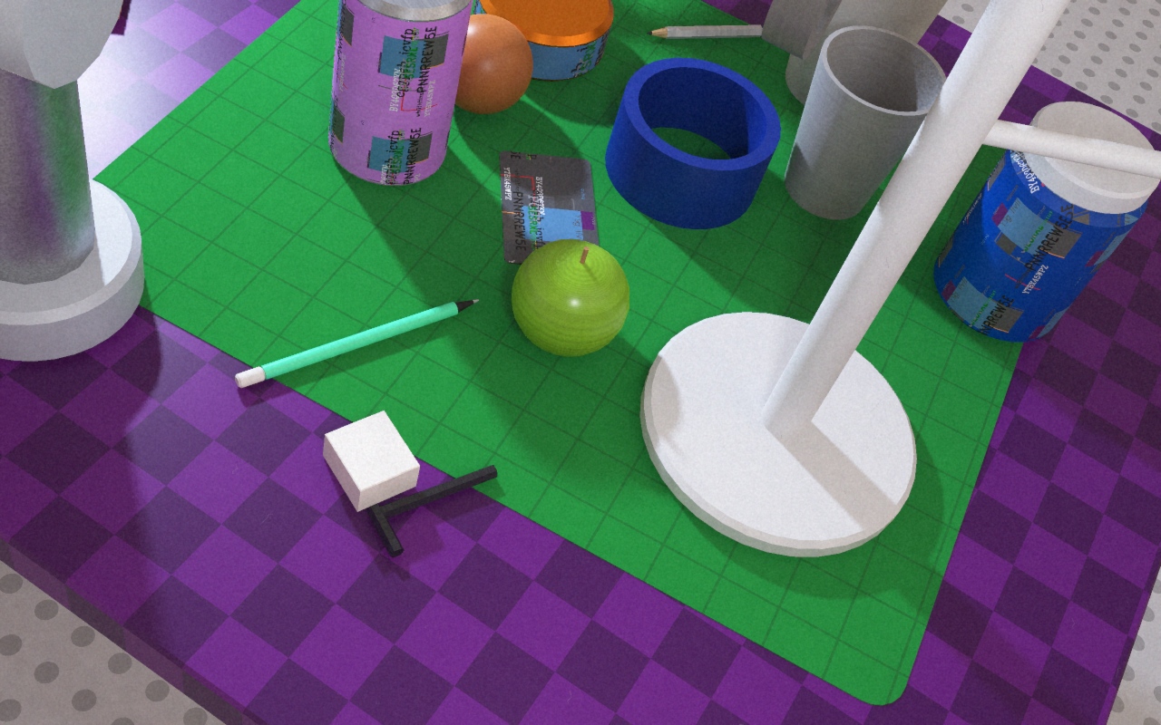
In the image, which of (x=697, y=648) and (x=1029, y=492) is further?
(x=1029, y=492)

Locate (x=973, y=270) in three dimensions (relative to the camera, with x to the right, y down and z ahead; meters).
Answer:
(0.218, -0.051, 0.721)

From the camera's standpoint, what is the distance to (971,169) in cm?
83.7

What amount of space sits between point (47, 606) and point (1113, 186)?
125.4cm

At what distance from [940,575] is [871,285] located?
168 millimetres

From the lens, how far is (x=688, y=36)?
2.795 feet

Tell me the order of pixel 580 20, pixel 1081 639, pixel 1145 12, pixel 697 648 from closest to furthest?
pixel 697 648, pixel 1081 639, pixel 580 20, pixel 1145 12

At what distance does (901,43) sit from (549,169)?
21.4cm

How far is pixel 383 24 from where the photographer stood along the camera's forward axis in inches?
24.81

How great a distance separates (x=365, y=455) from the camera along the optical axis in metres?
0.591

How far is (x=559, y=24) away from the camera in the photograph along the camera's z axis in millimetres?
781

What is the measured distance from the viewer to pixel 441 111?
27.08 inches

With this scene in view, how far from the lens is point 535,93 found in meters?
0.792

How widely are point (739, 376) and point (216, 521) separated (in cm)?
26.9

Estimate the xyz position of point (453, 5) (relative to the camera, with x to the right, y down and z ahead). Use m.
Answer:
(-0.062, -0.174, 0.636)

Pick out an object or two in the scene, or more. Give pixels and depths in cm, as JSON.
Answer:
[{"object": "card", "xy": [544, 202], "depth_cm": 73.7}, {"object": "ball", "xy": [493, 65], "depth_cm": 72.9}]

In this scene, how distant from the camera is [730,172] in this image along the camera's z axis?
717 mm
